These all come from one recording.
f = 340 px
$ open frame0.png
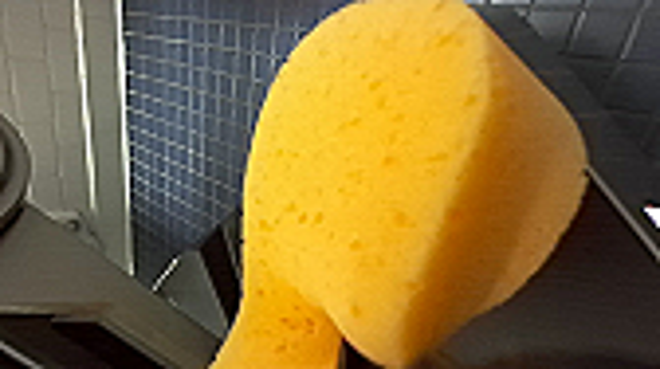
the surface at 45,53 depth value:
87 centimetres
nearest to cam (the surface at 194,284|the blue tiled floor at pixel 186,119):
the surface at 194,284
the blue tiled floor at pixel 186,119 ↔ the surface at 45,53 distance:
39 centimetres
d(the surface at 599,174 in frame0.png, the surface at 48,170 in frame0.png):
119 centimetres
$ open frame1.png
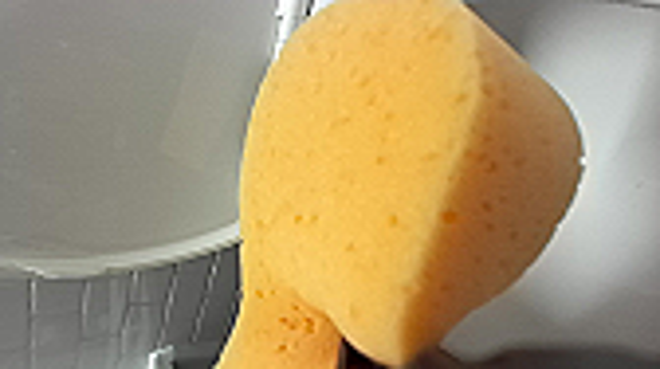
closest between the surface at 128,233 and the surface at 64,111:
the surface at 64,111
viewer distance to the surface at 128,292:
70 centimetres
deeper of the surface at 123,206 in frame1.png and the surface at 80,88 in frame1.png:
the surface at 123,206 in frame1.png
